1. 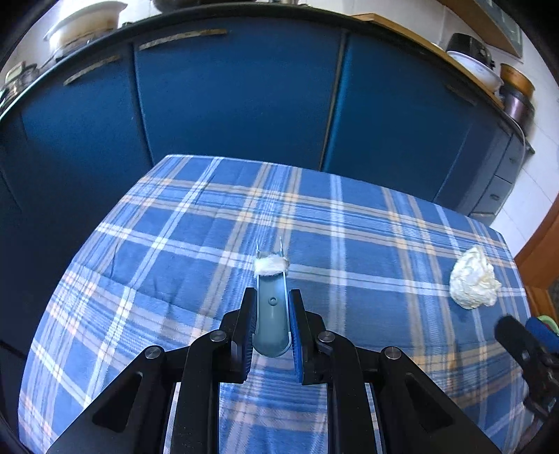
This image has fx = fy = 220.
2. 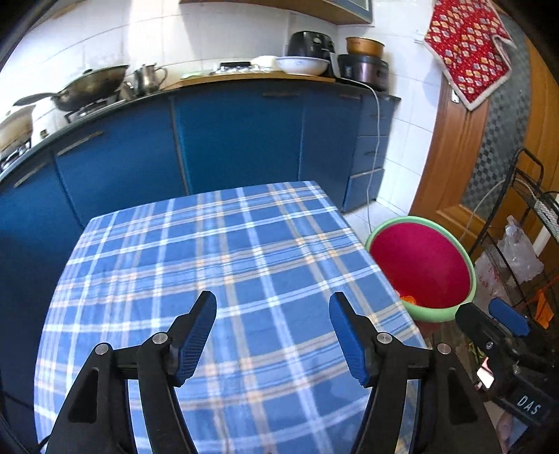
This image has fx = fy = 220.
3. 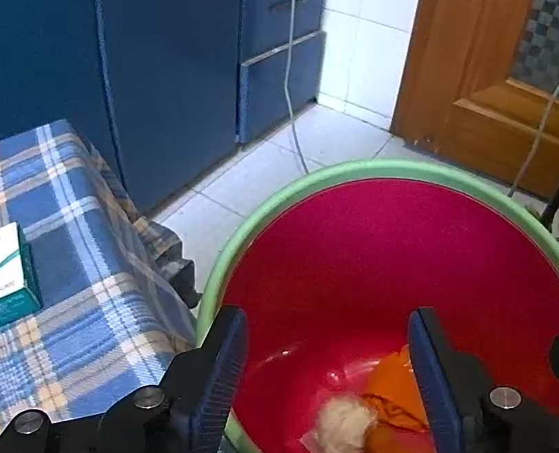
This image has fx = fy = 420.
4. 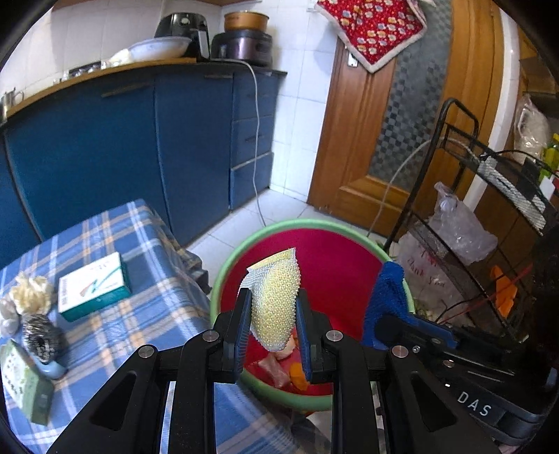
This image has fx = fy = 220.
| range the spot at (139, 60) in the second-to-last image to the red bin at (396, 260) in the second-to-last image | 62.6 cm |
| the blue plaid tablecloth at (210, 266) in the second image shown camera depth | 29.5 cm |
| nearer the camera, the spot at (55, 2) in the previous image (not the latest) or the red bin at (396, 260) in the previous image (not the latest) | The red bin at (396, 260) in the previous image (not the latest) |
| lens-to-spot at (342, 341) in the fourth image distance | 7.3 cm |
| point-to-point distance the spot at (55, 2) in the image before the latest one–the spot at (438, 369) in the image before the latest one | 68.5 cm |
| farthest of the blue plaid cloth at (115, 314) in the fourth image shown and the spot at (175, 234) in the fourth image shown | The spot at (175, 234) in the fourth image shown |
